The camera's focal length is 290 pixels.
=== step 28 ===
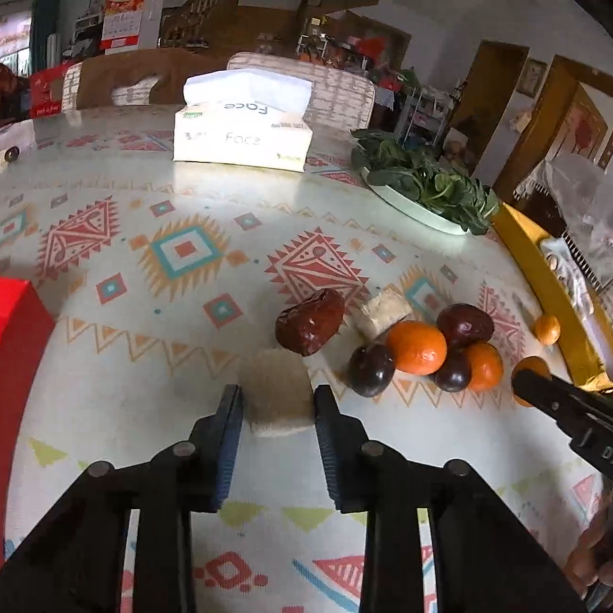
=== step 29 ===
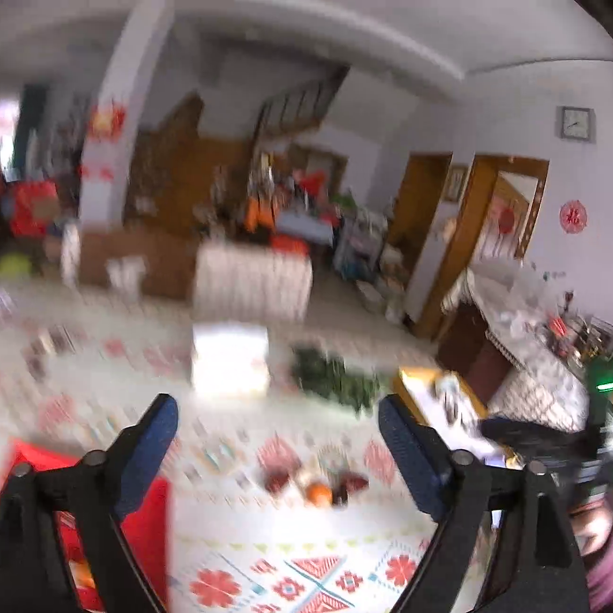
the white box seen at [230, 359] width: 0.141m
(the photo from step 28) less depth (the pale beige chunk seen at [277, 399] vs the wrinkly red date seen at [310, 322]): The pale beige chunk
